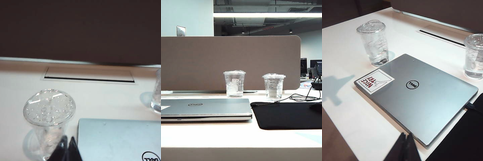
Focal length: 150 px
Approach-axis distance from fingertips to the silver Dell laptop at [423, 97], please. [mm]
about 277mm
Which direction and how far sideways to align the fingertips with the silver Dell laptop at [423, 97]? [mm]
right by 8mm
